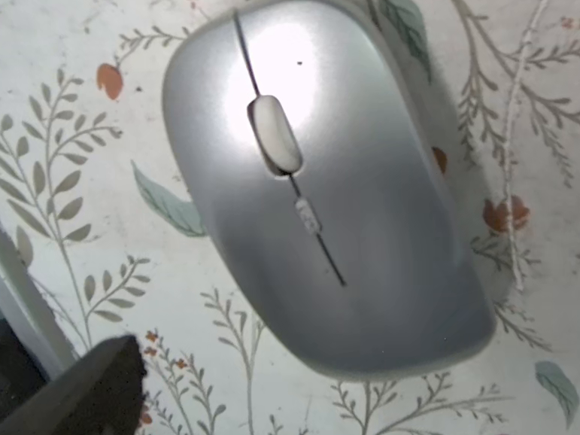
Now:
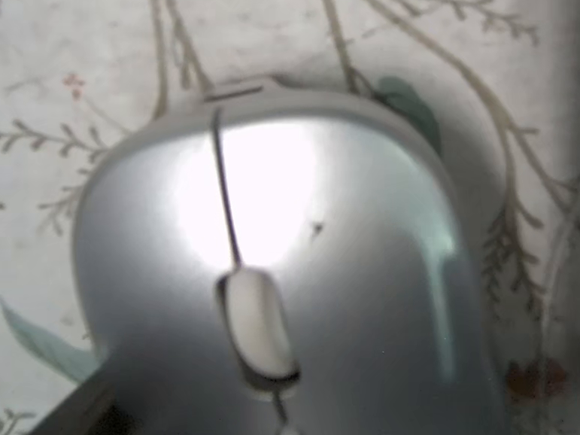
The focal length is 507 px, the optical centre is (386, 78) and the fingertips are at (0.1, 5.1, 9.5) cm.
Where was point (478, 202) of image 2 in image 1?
[453, 72]
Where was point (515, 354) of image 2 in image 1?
[488, 193]
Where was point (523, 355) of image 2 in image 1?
[494, 194]
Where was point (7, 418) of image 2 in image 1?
[129, 263]
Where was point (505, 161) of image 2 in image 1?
[468, 40]
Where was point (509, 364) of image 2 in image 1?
[485, 201]
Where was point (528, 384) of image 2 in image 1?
[500, 219]
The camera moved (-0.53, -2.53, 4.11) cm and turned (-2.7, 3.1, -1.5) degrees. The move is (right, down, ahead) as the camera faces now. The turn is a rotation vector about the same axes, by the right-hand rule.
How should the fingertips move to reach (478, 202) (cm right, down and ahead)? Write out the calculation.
Match in image 1: (453, 72)
Lens distortion: small
With the camera's turn undone = (453, 72) rotated by (2.7, -3.1, 1.5) degrees = (426, 50)
Parallax in y = 50 − 202 = -152 px
Pixels from centre = 50 − 78 = -28 px
Depth = (focal length × move down − pixels from centre × move ahead) ÷ parallax = (507 × (-2.53) − (-28) × 4.11) ÷ (-152) = (-1282.71 − (-115.08)) ÷ (-152) = -1167.63 ÷ (-152) = 7.7 cm
Right of the camera ≈ 1.4 cm
Down from the camera ≈ 1.7 cm
Offset = (right, down, depth) − fingertips = (1.4, 1.7, 7.7) − (0.1, 5.1, 9.5) = (1.3, -3.4, -1.8) cm
Would the fingertips close on that exact spot? no
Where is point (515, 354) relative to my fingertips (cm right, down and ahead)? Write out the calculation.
Match in image 1: (488, 193)
Lens distortion: small
With the camera's turn undone = (488, 193) rotated by (2.7, -3.1, 1.5) degrees = (456, 169)
Parallax in y = 169 − 354 = -185 px
Pixels from centre = 169 − 78 = 91 px
Depth = (focal length × move down − pixels from centre × move ahead) ÷ parallax = (507 × (-2.53) − 91 × 4.11) ÷ (-185) = (-1282.71 − 374.01) ÷ (-185) = -1656.72 ÷ (-185) = 9.0 cm
Right of the camera ≈ 2.3 cm
Down from the camera ≈ 4.5 cm
Offset = (right, down, depth) − fingertips = (2.3, 4.5, 9.0) − (0.1, 5.1, 9.5) = (2.2, -0.6, -0.5) cm
Would the fingertips close on that exact spot? maybe
